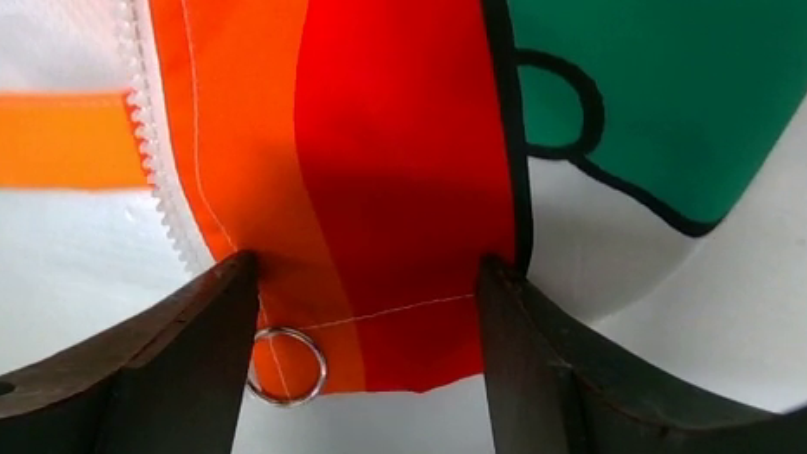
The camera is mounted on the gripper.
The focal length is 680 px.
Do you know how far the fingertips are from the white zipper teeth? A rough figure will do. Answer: ~2 in
